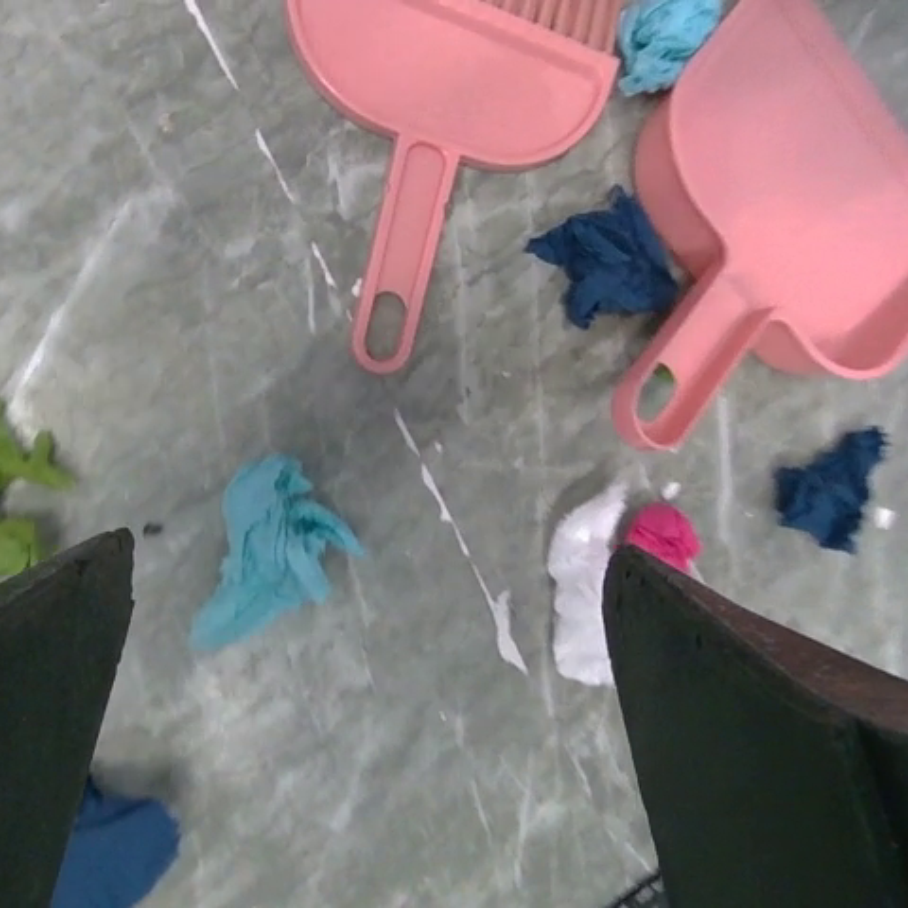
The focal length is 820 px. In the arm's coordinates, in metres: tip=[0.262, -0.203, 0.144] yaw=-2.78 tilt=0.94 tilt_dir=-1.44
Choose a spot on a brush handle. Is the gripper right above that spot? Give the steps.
Brush handle: pixel (420, 178)
Spot straight below the gripper: (280, 520)
Offset right in the picture ≈ 0.049 m
Offset up in the picture ≈ 0.115 m
Picture right, in the arm's axes = (cos(yaw), sin(yaw)) = (cos(-2.78), sin(-2.78)) = (-0.935, -0.354)
Picture up, in the arm's axes = (-sin(yaw), cos(yaw)) = (0.354, -0.935)
Move = offset right × picture right + offset up × picture up = 0.049 × (-0.935, -0.354) + 0.115 × (0.354, -0.935) = (-0.005, -0.125) m
Goal = tip + move = (0.262, -0.203) + (-0.005, -0.125) = (0.257, -0.328) m
Distance to move = √((-0.005)² + (-0.125)²) = 0.125 m
Lined up (within 0.02 m)? 0.125 ≥ 0.02, so no
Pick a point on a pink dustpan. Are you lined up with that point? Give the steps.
Pink dustpan: pixel (821, 235)
Spot straight below the gripper: (280, 520)
Offset right in the picture ≈ 0.221 m
Offset up in the picture ≈ 0.112 m
Picture right, in the arm's axes = (cos(yaw), sin(yaw)) = (cos(-2.78), sin(-2.78)) = (-0.935, -0.354)
Picture up, in the arm's axes = (-sin(yaw), cos(yaw)) = (0.354, -0.935)
Move = offset right × picture right + offset up × picture up = 0.221 × (-0.935, -0.354) + 0.112 × (0.354, -0.935) = (-0.167, -0.183) m
Goal = tip + move = (0.262, -0.203) + (-0.167, -0.183) = (0.095, -0.386) m
Distance to move = √((-0.167)² + (-0.183)²) = 0.248 m
Lined up (within 0.02 m)? 0.248 ≥ 0.02, so no
